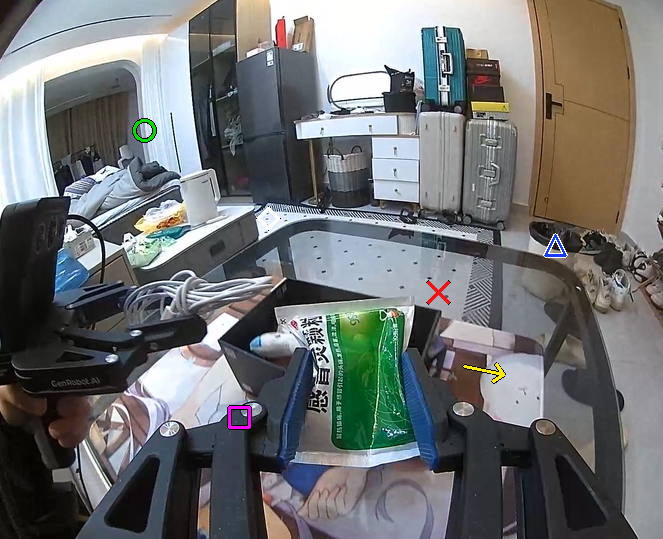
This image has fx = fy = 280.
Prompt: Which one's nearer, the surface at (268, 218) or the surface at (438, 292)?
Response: surface at (438, 292)

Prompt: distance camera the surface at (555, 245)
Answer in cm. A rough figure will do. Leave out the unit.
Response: 85

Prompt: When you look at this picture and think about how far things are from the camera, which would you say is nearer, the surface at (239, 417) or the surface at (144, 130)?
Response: surface at (239, 417)

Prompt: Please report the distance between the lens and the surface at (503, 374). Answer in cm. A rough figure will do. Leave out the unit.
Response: 25

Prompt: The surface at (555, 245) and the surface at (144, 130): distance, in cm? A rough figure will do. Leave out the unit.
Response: 411

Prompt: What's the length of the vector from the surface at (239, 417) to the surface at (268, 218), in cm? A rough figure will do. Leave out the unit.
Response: 222

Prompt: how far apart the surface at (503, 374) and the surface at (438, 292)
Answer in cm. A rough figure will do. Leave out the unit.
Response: 18

